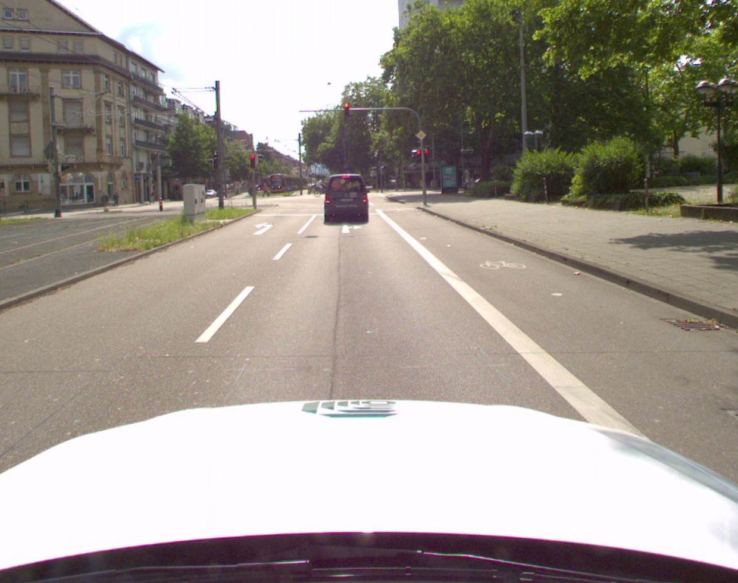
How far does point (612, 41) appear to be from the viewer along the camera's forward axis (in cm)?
1572

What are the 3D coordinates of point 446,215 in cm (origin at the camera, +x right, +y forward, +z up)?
(299, 2283, 301)

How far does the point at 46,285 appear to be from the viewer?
27.5 ft

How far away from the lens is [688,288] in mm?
7536

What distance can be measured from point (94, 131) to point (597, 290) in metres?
62.2

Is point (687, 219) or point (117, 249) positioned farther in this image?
point (687, 219)

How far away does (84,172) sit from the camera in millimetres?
58722

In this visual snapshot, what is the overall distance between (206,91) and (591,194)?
73.1 ft

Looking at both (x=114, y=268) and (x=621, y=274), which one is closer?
(x=621, y=274)

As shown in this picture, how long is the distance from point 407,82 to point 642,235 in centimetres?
4459

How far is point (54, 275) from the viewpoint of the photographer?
940 centimetres

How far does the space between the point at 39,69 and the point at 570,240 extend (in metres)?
61.0

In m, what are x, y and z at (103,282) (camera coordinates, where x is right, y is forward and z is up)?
(-4.30, 9.23, 0.15)

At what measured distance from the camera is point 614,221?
51.9ft

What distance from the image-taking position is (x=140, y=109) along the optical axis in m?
70.8

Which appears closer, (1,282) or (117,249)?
(1,282)

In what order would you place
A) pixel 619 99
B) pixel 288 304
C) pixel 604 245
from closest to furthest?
pixel 288 304 < pixel 604 245 < pixel 619 99

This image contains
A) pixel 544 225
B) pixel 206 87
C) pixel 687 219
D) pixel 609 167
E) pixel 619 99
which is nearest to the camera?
pixel 687 219

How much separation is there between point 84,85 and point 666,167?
56883mm

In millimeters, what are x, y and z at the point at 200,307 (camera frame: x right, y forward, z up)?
(-2122, 7280, -180)

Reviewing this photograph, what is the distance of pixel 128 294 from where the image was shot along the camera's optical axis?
8.29 m

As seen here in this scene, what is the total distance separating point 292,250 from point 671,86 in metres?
57.0

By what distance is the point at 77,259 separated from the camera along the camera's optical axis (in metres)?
11.4
